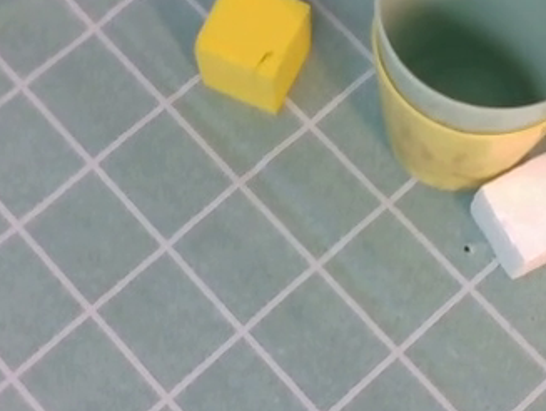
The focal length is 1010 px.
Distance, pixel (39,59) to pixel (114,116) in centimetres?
approx. 4.3cm

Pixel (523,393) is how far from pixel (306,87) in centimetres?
approx. 15.7cm

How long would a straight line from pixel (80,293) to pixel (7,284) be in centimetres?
approx. 3.1cm

